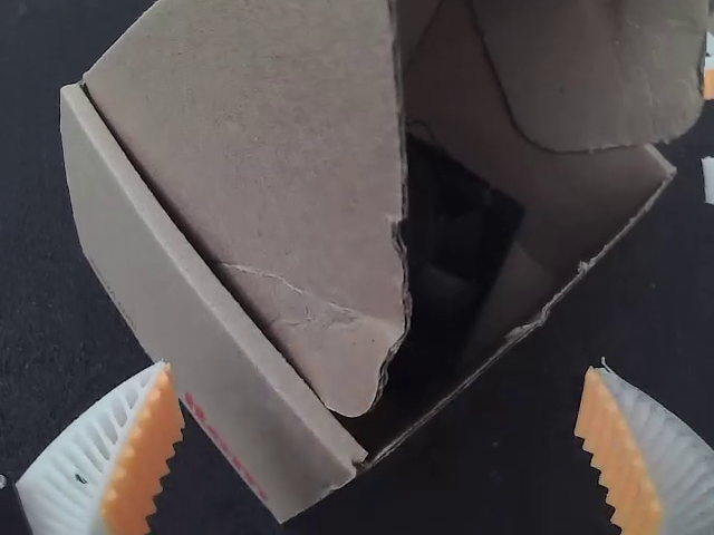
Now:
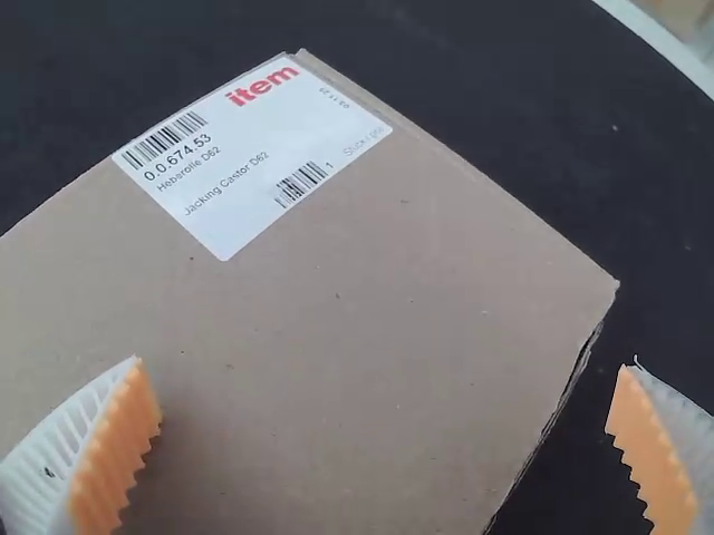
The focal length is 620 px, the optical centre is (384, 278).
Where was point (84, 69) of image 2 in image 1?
out of view
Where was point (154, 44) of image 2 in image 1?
out of view
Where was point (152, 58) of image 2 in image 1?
out of view
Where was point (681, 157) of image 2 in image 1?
out of view
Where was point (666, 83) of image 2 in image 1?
out of view
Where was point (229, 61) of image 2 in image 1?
out of view
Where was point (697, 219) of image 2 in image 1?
out of view
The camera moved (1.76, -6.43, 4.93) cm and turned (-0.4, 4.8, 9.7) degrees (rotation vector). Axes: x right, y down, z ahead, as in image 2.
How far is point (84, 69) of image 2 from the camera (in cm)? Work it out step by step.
Match in image 1: out of view, so can't triangulate
Depth ≈ 27.9 cm
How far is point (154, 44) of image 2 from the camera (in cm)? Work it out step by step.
Match in image 1: out of view, so can't triangulate
Depth ≈ 30.4 cm
